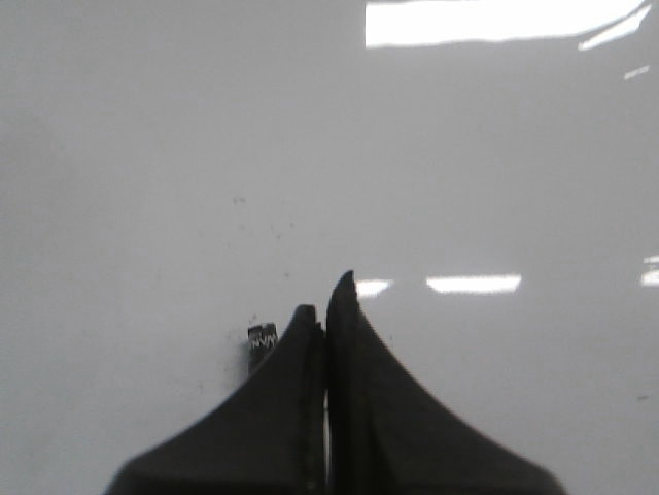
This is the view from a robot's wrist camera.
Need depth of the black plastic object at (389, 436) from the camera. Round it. Around 3 inches
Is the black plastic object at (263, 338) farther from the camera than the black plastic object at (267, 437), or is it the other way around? The black plastic object at (263, 338)
